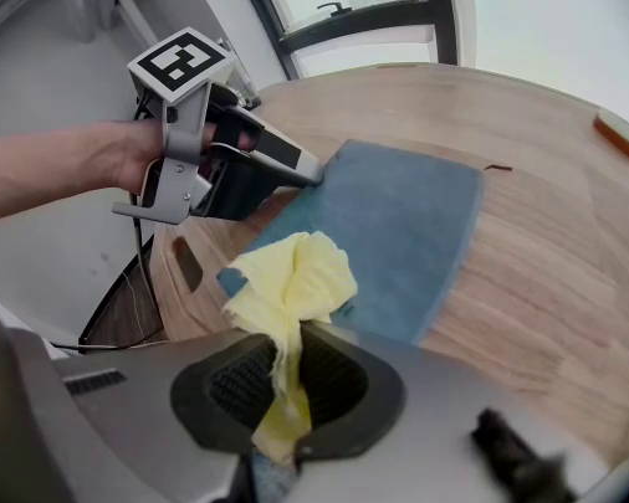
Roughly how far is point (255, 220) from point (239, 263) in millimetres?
106

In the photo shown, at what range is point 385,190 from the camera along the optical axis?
15.2 centimetres

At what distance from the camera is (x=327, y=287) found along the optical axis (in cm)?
11.4

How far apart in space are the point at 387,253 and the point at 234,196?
0.499 feet

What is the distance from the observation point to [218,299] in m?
0.162

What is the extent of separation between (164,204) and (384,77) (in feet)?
1.703

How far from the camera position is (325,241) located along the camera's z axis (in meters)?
0.122

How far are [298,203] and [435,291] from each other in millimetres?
135

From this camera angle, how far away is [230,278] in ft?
0.490

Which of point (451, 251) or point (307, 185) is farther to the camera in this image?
point (307, 185)

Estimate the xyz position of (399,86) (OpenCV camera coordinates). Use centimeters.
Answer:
(18.2, -32.2, 28.0)

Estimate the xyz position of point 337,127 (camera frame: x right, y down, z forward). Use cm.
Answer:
(4.0, -19.0, 25.4)

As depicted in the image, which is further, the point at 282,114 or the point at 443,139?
the point at 282,114

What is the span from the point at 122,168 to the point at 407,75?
21.60 inches

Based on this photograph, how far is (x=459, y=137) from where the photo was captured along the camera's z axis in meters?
0.169

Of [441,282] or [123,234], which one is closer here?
[441,282]

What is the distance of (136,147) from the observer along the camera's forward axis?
0.090 meters

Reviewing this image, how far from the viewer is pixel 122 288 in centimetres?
160.7

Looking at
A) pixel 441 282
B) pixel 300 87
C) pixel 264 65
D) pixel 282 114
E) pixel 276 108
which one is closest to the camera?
pixel 441 282

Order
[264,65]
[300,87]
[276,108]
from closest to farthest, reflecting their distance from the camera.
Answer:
[276,108], [300,87], [264,65]

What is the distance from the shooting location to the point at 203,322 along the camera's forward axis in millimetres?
156

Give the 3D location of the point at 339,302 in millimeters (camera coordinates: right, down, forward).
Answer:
(16, 32, 116)

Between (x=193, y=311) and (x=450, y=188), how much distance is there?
260 millimetres
